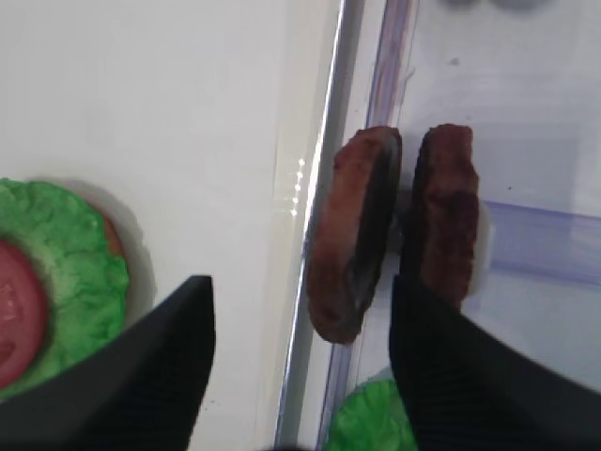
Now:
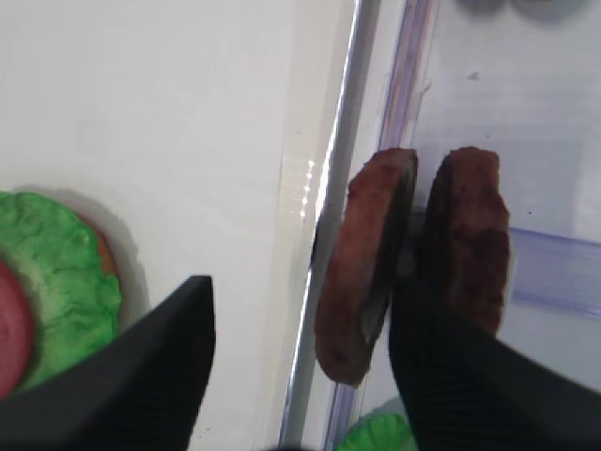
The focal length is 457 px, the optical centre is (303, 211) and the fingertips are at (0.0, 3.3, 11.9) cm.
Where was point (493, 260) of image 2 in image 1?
[464, 218]
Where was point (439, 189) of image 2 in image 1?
[420, 164]
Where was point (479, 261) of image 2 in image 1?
[451, 219]
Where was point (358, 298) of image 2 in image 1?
[345, 258]
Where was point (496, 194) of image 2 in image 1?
[468, 162]
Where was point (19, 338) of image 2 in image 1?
[33, 319]
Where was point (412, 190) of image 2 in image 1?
[398, 169]
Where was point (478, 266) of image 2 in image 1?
[450, 223]
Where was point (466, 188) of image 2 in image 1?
[440, 157]
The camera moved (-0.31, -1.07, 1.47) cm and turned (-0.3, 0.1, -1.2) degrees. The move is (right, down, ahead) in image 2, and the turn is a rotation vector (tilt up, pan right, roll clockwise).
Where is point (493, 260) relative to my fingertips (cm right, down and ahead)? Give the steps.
In image 1: (464, 218)
Lens distortion: small
Without the rotation = (464, 218) rotated by (0.3, -0.1, 1.2) degrees = (463, 219)
Disparity in y = 219 - 260 = -41 px
Pixels from centre = 219 - 211 = 8 px
Depth = (focal length * move down - pixels from centre * move ahead) / disparity = (457 * (-1.07) - 8 * 1.47) / (-41) = (-488.99 - 11.76) / (-41) = -500.75 / (-41) = 12.2 cm
Right of the camera = (x - centre x) * depth / focal length = (493 - 303) * 12.2 / 457 = 5.1 cm
Down from the camera = (y - centre y) * depth / focal length = (260 - 211) * 12.2 / 457 = 1.3 cm
Offset = (right, down, depth) - fingertips = (5.1, 1.3, 12.2) - (0.0, 3.3, 11.9) = (5.1, -2.0, 0.3) cm
Between the fingers? no
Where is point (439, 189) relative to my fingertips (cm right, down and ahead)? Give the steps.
In image 1: (420, 164)
Lens distortion: small
Without the rotation = (420, 164) rotated by (0.3, -0.1, 1.2) degrees = (420, 164)
Disparity in y = 164 - 189 = -25 px
Pixels from centre = 164 - 211 = -47 px
Depth = (focal length * move down - pixels from centre * move ahead) / disparity = (457 * (-1.07) - (-47) * 1.47) / (-25) = (-488.99 - (-69.09)) / (-25) = -419.9 / (-25) = 16.8 cm
Right of the camera = (x - centre x) * depth / focal length = (439 - 303) * 16.8 / 457 = 5.0 cm
Down from the camera = (y - centre y) * depth / focal length = (189 - 211) * 16.8 / 457 = -0.8 cm
Offset = (right, down, depth) - fingertips = (5.0, -0.8, 16.8) - (0.0, 3.3, 11.9) = (5.0, -4.1, 4.9) cm
Between the fingers? no
